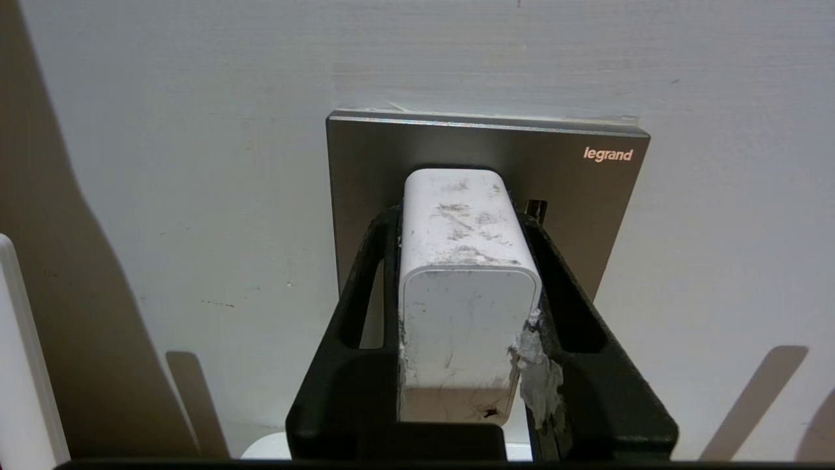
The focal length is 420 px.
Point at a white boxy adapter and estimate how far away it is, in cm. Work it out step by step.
Position in the image: (466, 275)
Endpoints: (399, 294), (538, 299)
Apparent size = √((538 − 399)² + (299 − 294)²) = 139 px
Real size ≈ 3.0 cm
Distance = focal length × real size ÷ apparent size = 420 × 3.0 ÷ 139 = 9.1 cm
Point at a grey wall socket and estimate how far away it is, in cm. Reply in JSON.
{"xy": [586, 189], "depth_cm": 12.0}
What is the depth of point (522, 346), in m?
0.096
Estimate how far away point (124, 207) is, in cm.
14.1
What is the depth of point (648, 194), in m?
0.129
